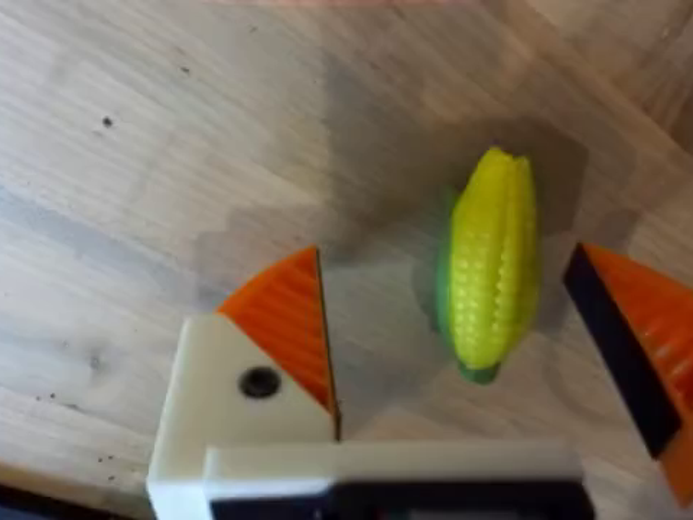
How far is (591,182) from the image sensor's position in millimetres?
215

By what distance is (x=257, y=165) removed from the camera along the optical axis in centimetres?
19.0

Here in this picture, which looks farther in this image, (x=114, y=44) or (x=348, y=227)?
(x=348, y=227)

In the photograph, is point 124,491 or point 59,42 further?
point 124,491

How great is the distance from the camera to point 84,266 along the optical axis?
19.4 centimetres

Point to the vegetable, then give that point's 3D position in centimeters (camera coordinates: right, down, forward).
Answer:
(491, 263), at (5.1, 0.1, 18.8)

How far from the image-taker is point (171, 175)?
0.610 ft

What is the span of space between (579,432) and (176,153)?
0.776ft

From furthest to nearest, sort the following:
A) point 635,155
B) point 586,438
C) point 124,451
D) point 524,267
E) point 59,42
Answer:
point 586,438
point 124,451
point 635,155
point 524,267
point 59,42

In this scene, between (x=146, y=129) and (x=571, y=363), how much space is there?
0.695 feet

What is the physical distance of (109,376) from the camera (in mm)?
216

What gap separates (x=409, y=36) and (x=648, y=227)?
5.21 inches

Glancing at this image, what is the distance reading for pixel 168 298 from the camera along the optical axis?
8.08 inches

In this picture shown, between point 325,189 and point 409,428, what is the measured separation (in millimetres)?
127

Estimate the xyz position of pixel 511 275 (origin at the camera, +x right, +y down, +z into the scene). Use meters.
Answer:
(0.059, 0.005, 0.189)

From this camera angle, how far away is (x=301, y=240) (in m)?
0.205

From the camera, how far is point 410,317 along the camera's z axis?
22.8 cm

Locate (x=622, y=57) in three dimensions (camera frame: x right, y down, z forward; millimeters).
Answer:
(100, -74, 196)
